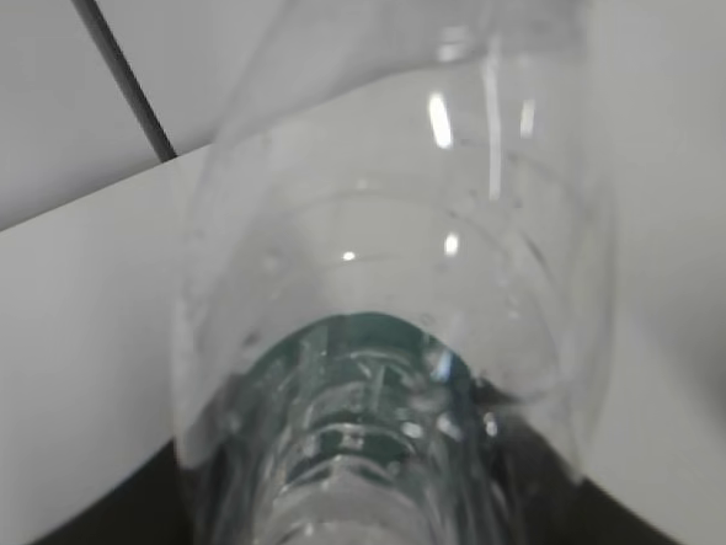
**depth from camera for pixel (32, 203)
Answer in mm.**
296 mm, roughly.

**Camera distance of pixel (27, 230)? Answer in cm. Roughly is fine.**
Estimated at 30 cm.

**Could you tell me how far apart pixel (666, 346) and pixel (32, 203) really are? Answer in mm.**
Best guess: 293 mm.

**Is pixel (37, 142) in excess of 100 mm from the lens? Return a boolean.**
true

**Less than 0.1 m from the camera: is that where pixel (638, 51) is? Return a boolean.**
false

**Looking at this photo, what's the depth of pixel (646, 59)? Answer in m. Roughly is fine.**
That's 0.33 m.

